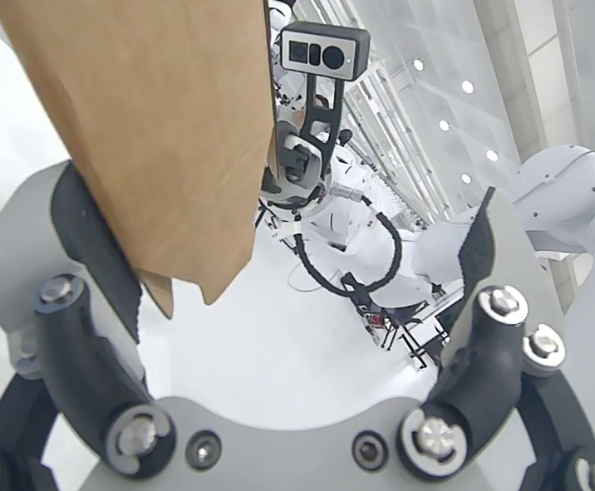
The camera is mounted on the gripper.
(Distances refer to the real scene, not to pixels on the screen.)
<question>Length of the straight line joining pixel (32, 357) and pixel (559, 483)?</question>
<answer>I get 101mm.</answer>
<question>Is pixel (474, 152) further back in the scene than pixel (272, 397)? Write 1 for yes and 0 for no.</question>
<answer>1</answer>
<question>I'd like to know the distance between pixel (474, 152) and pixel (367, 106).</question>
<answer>My estimate is 1958mm.</answer>
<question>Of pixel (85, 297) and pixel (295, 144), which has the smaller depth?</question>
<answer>Closer: pixel (85, 297)</answer>
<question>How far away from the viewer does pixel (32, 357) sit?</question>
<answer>The depth is 83mm.</answer>
